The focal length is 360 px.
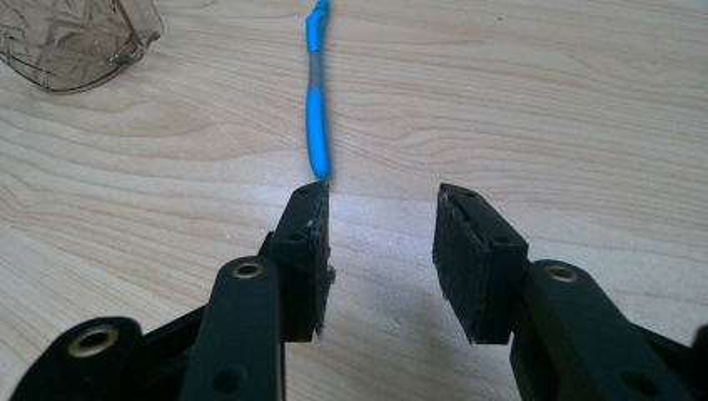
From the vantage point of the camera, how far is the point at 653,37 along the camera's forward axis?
0.18 metres

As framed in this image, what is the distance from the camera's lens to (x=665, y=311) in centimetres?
11.8

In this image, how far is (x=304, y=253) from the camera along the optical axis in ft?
0.24

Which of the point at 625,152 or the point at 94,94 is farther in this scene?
the point at 94,94

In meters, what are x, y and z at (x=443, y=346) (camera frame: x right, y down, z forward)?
(0.030, 0.048, 0.119)

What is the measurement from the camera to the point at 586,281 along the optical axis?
0.07 metres

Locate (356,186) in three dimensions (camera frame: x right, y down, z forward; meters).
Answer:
(0.001, -0.006, 0.156)

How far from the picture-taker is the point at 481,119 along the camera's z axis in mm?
168

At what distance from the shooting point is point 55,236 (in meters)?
0.16

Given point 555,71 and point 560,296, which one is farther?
point 555,71

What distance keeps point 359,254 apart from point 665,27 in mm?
201

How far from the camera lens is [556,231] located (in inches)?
5.37

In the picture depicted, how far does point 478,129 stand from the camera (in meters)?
0.17

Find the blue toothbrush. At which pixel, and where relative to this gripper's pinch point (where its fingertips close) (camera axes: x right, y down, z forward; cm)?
[314,126], offset (-2.6, -3.9, 4.6)

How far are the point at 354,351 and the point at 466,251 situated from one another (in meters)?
0.06

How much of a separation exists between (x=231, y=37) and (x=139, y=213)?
0.410 feet

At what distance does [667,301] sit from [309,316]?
4.78 inches

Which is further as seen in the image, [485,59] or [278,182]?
[485,59]
